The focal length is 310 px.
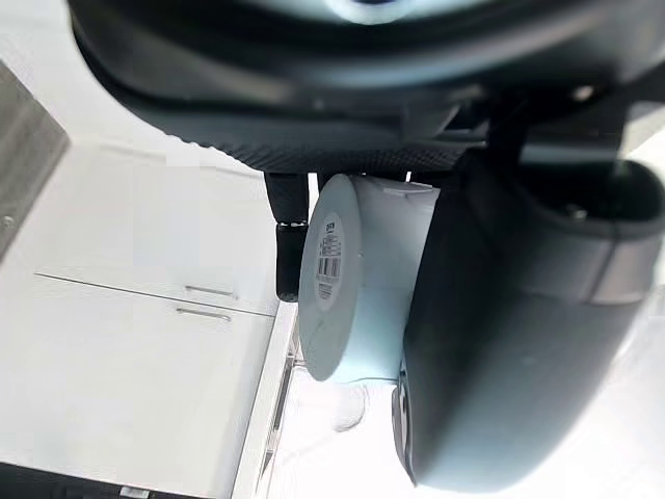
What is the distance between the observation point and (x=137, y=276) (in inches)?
31.46

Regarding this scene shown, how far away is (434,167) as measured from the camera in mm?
95

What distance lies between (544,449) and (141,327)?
2.943ft

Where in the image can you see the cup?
[360,280]

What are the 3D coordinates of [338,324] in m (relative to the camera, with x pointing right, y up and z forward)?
(-0.002, -0.015, 0.079)

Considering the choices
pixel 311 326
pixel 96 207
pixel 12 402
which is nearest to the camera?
pixel 311 326

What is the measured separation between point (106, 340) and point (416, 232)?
918 millimetres

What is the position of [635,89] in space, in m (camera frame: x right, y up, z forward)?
(0.042, 0.025, 0.044)

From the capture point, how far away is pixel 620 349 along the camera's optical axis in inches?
1.95

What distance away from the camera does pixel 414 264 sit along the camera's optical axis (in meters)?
0.071

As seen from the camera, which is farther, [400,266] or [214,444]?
[214,444]

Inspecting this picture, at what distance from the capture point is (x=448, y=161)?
3.48 inches

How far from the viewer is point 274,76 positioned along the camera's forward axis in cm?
4.5

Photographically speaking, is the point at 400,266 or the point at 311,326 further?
the point at 311,326

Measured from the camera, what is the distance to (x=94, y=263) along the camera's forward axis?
2.609 feet

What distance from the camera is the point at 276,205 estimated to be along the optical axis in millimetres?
130

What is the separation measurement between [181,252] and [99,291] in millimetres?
212

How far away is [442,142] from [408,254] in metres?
0.025
